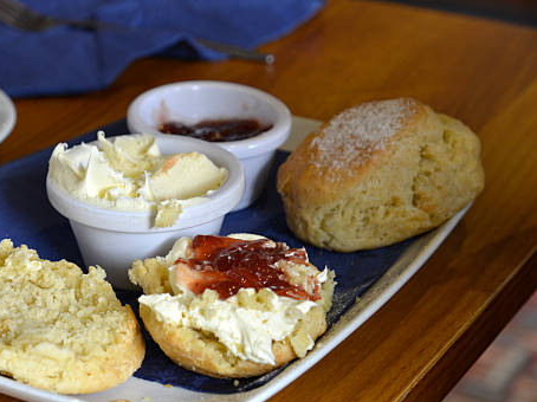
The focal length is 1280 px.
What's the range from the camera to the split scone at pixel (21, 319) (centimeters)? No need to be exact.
I'd estimate 43 cm.
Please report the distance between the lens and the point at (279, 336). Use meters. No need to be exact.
0.42 m from the camera.
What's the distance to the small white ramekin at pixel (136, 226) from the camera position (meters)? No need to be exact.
About 0.47 m.
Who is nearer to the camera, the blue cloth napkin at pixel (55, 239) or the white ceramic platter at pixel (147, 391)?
The white ceramic platter, by the look of it.
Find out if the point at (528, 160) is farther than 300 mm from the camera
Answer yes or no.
Yes.
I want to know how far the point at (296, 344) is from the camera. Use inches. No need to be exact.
Somewhere near 17 in.
